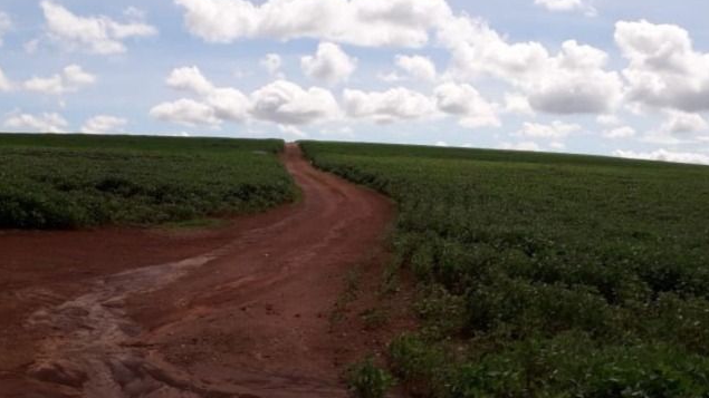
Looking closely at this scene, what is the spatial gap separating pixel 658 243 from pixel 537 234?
2.93 meters

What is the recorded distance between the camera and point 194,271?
15797 millimetres

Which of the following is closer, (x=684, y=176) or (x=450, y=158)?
(x=684, y=176)

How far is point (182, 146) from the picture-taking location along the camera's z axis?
7835cm

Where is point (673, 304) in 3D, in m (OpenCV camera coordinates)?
(4.74, 1.58, 11.38)

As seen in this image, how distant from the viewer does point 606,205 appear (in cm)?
2943

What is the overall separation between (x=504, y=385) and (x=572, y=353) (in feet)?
3.12

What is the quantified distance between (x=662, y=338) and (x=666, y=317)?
0.97 m

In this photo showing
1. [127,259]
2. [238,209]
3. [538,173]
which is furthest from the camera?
[538,173]

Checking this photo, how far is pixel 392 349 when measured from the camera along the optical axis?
32.2ft

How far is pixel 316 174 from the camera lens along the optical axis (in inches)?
1911

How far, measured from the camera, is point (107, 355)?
10110 millimetres

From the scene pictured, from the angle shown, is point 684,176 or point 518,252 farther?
point 684,176

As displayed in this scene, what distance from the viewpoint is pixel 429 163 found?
56.6 metres

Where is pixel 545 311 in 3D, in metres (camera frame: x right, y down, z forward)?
(2.67, 1.58, 10.88)

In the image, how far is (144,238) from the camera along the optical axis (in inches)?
775

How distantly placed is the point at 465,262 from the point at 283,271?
3848 mm

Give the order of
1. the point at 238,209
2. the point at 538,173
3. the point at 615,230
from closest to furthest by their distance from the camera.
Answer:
the point at 615,230, the point at 238,209, the point at 538,173

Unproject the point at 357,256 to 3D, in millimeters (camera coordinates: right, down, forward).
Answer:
(87, 1278, 17467)

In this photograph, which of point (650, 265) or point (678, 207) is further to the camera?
point (678, 207)

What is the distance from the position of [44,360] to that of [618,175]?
4763cm

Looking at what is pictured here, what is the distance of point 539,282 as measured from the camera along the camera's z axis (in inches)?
489

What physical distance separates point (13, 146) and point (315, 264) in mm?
53772
